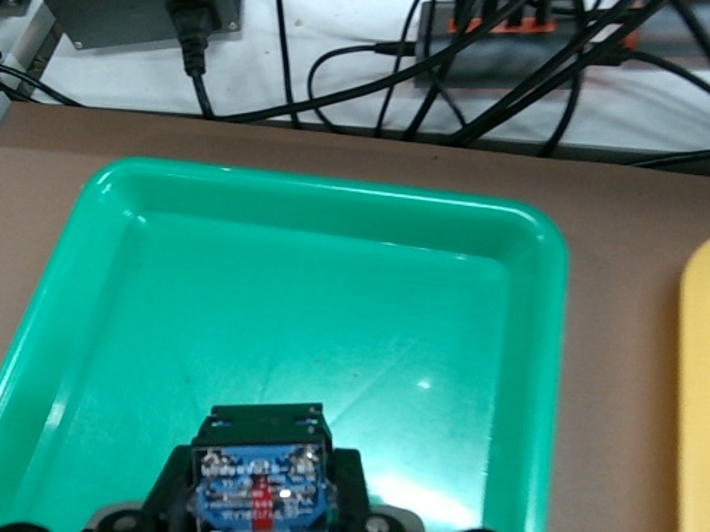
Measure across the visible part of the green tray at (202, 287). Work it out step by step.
Actual size ~ 25.3 cm
Edge pixels: (3, 367), (558, 351)
Size in pixels = sqrt((558 - 3)**2 + (367 - 351)**2) = 555 px
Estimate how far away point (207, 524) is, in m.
0.132
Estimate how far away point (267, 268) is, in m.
0.297
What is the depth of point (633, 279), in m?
0.263
